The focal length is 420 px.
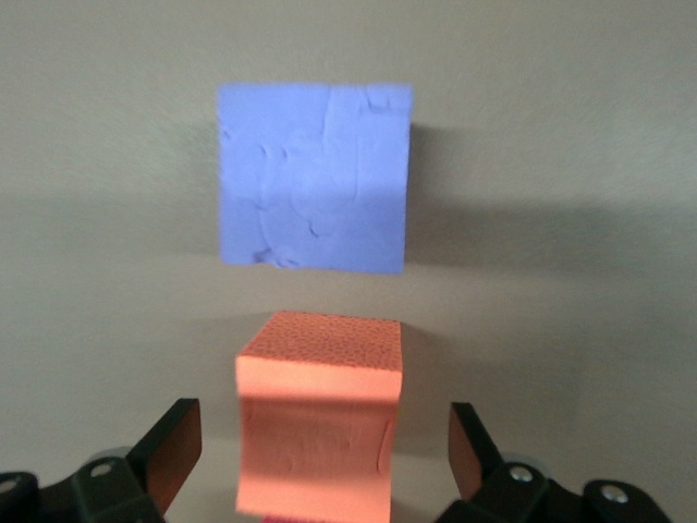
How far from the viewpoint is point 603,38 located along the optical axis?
0.173 m

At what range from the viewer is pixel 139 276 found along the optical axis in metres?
0.209

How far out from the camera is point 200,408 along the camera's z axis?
0.219m

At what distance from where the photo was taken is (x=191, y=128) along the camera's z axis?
0.638 feet

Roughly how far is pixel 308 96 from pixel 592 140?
127mm

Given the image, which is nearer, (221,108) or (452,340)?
(221,108)

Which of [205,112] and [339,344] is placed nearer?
[339,344]

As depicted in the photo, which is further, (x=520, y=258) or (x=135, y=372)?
(x=135, y=372)

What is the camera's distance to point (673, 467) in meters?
0.202

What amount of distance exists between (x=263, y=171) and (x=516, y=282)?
0.125 meters

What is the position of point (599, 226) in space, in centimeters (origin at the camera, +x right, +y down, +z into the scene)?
(11.0, -1.8, 18.6)

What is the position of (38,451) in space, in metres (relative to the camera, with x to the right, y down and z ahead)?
(-0.174, 0.103, 0.233)

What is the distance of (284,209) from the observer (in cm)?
13.6

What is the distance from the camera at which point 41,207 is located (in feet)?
0.681

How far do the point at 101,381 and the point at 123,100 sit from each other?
0.143 meters

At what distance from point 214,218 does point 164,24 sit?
0.089 m

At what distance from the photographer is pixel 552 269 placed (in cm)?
19.1

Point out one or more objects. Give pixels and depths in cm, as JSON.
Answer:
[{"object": "orange block", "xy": [318, 426], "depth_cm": 15.0}, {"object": "purple-blue cube", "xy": [314, 175], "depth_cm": 13.4}]
